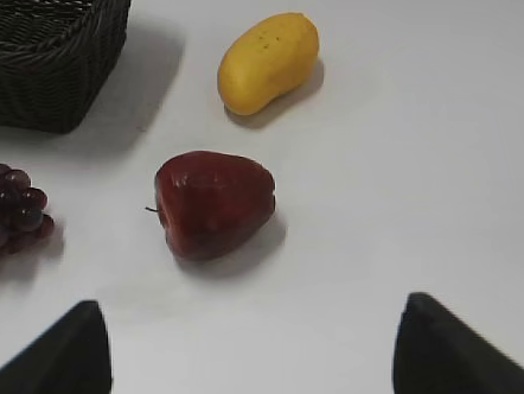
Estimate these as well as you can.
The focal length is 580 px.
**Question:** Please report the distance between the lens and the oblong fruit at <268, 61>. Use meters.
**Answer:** 0.499 meters

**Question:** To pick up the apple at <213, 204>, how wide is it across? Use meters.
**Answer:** 0.083 meters

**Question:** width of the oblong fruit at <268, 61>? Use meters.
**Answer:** 0.066 meters

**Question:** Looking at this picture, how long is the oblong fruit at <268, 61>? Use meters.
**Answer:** 0.105 meters

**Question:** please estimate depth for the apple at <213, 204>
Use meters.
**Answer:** 0.378 meters

